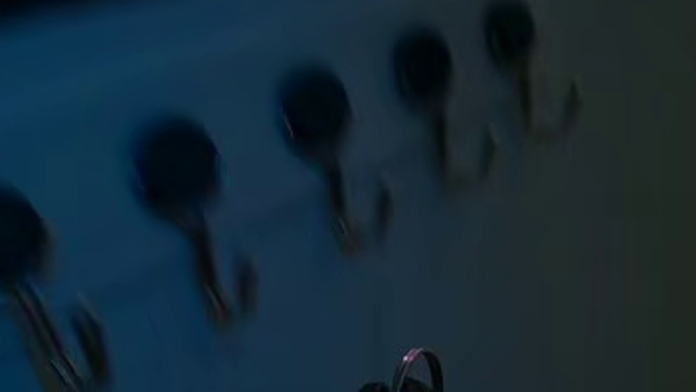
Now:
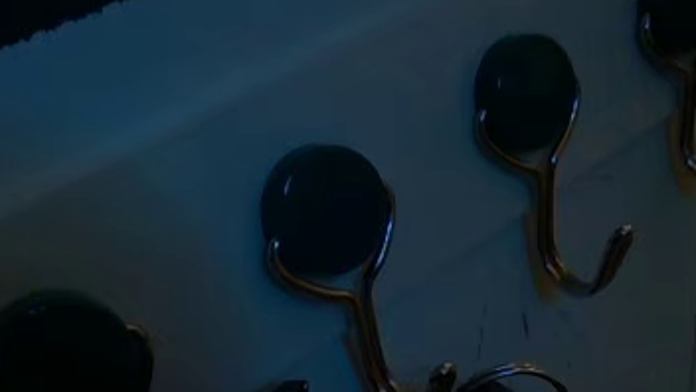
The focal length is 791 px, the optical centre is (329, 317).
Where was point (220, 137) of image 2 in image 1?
out of view
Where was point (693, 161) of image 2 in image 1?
[342, 223]
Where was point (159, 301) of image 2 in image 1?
out of view
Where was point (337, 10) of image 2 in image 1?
[7, 87]
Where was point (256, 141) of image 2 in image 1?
out of view
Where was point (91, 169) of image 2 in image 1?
out of view
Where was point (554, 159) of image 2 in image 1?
[206, 211]
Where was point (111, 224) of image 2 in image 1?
out of view
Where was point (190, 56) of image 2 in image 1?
out of view
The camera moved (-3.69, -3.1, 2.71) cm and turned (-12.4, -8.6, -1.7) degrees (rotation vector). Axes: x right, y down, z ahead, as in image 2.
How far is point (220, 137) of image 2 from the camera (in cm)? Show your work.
Match in image 1: out of view, so can't triangulate
Estimated depth ≈ 10.3 cm
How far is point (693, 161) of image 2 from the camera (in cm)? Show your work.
Match in image 1: (342, 223)
Lens distortion: small
With the camera's turn undone = (342, 223) rotated by (12.4, 8.6, 1.7) degrees = (472, 41)
Parallax in x = 472 - 693 = -221 px
Pixels from centre = 472 - 329 = 143 px
Depth = (focal length × move right - pixels from centre × move ahead) / parallax = (791 × (-3.69) - 143 × 2.71) / (-221) = (-2918.79 - 387.53) / (-221) = -3306.32 / (-221) = 15.0 cm
